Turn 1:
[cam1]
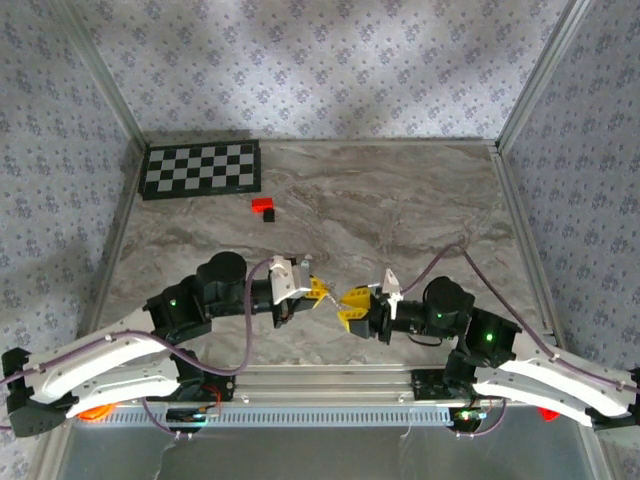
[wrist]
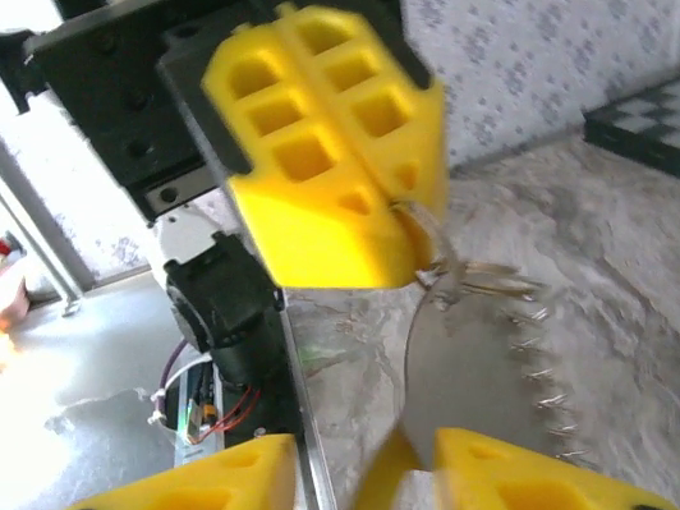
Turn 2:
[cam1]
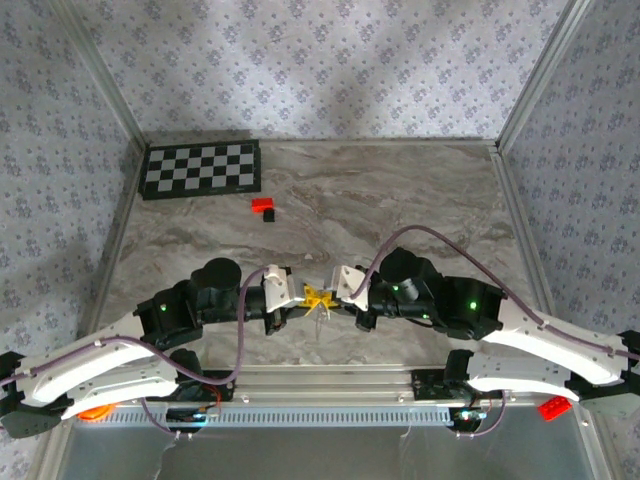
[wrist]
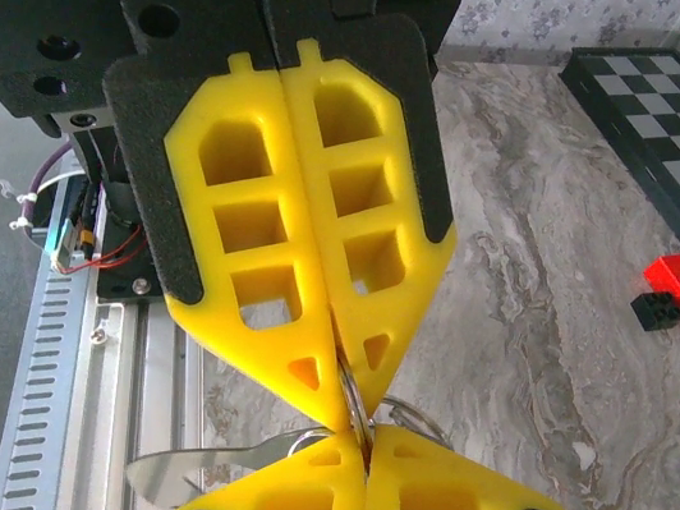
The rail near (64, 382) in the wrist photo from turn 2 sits 36.9 centimetres from the camera.
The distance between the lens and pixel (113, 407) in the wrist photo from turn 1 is 52.3 centimetres.
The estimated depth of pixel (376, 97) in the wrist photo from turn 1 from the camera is 10.6 centimetres.
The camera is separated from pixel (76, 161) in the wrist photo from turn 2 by 49.3 centimetres.
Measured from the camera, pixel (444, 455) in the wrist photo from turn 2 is 7.8 centimetres away.
